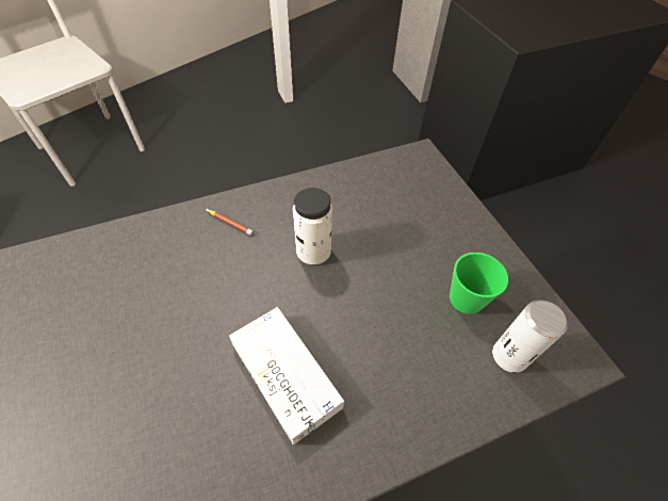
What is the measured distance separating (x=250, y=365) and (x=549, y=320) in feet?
1.310

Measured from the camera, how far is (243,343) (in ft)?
1.959

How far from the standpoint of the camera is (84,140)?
7.362 feet

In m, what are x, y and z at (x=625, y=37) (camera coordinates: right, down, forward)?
(1.087, -0.792, 1.537)

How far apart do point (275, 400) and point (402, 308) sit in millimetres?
252

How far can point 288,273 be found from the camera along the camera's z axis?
0.714 m

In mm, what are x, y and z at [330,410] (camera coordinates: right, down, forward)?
(-4, 212, 546)

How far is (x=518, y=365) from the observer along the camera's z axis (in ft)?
1.941

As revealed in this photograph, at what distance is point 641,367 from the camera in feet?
5.118

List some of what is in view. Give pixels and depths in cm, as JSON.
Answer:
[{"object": "can", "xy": [530, 336], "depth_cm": 53.2}, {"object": "jar", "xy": [312, 225], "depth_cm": 63.3}, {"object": "box", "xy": [287, 374], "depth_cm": 57.2}, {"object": "cup", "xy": [476, 279], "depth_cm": 68.9}]

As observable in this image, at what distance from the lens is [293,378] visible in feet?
1.866

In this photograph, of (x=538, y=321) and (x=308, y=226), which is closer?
(x=538, y=321)

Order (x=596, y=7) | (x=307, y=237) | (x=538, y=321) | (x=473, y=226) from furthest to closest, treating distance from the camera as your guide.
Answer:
1. (x=596, y=7)
2. (x=473, y=226)
3. (x=307, y=237)
4. (x=538, y=321)

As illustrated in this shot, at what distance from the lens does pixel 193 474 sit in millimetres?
530

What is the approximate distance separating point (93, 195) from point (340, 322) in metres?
1.831

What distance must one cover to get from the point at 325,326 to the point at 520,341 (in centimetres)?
28.3

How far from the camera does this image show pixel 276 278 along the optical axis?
707mm

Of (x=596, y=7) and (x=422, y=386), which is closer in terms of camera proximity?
(x=422, y=386)
